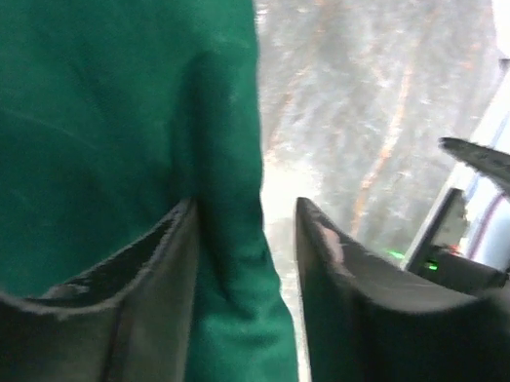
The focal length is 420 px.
<question>what's the forward distance to the cloth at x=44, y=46 from the fingertips along the gripper's pointing direction
[A] 3.5 cm
[B] 1.8 cm
[C] 6.6 cm
[D] 1.0 cm</question>
<answer>[A] 3.5 cm</answer>
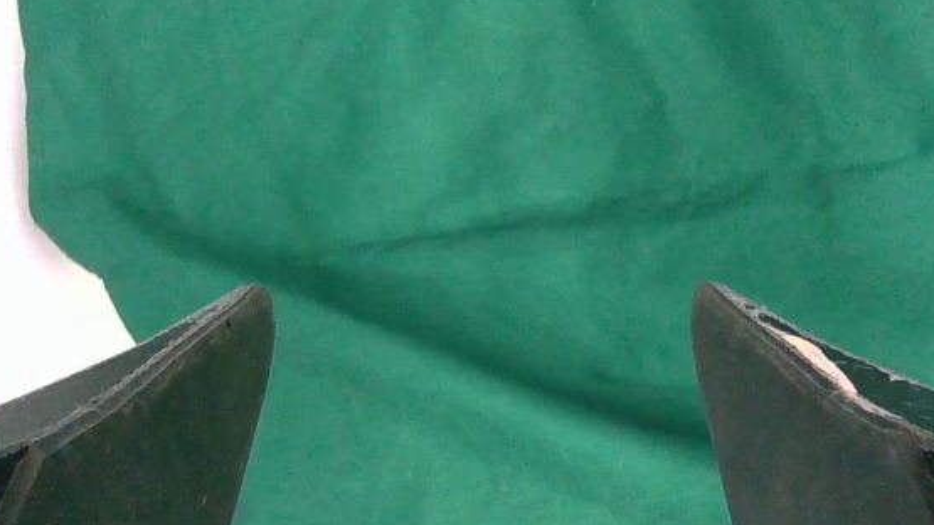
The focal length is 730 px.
<question>what's the forward distance to the cloth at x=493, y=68 from the fingertips along the gripper's pointing direction
[A] 16.6 cm
[B] 7.8 cm</question>
<answer>[A] 16.6 cm</answer>
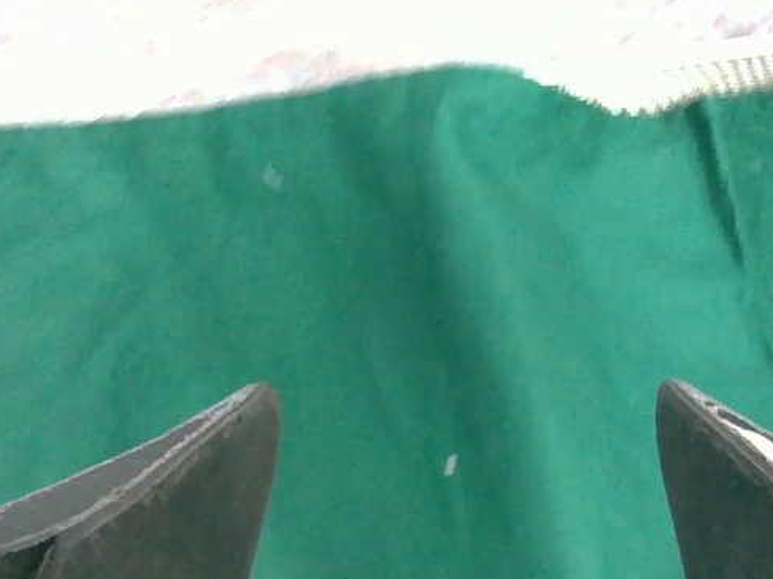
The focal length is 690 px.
<question>what's the forward distance to the cloth at x=440, y=248 from the fingertips along the gripper's pointing direction
[A] 11.9 cm
[B] 19.2 cm</question>
<answer>[A] 11.9 cm</answer>
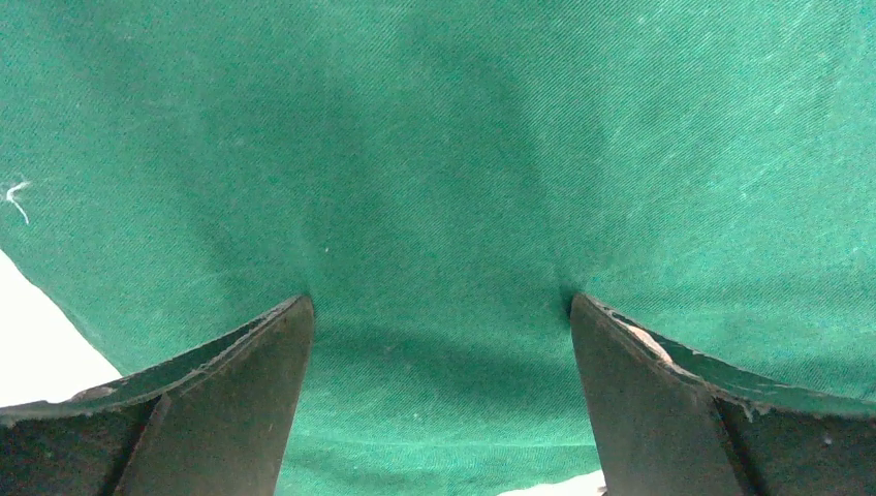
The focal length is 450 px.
<question>what's the forward distance to the cloth at x=433, y=162 from the fingertips along the gripper's pointing direction
[A] 2.1 cm
[B] 4.4 cm
[C] 1.0 cm</question>
<answer>[A] 2.1 cm</answer>
